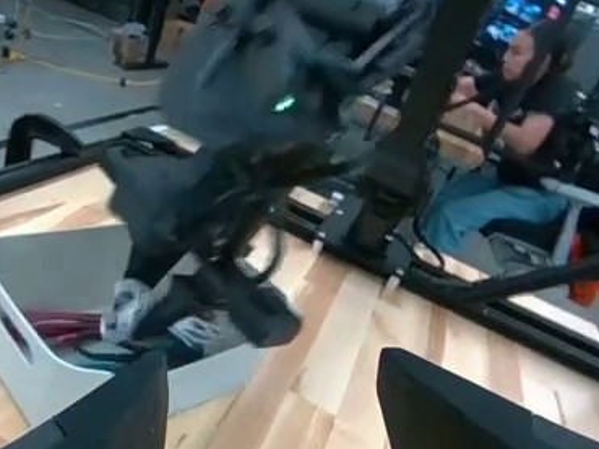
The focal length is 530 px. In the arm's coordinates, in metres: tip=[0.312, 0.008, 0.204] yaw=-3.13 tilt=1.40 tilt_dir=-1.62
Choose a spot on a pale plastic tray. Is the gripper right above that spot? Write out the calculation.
Pale plastic tray: pixel (28, 336)
Where the gripper would land: below the picture
Offset right in the picture: about -0.078 m
Offset up in the picture: about 0.151 m
Picture right, in the arm's axes = (cos(yaw), sin(yaw)) = (cos(-3.13), sin(-3.13)) = (-1.000, -0.012)
Picture up, in the arm's axes = (-sin(yaw), cos(yaw)) = (0.012, -1.000)
Move = offset right * picture right + offset up * picture up = -0.078 * (-1.000, -0.012) + 0.151 * (0.012, -1.000) = (0.080, -0.150) m
New position = tip + move = (0.312, 0.008) + (0.080, -0.150) = (0.392, -0.142) m
Length of the move = sqrt(0.080^2 + (-0.150)^2) = 0.170 m
Lined up (within 0.02 m)? 0.170 >= 0.02, so no
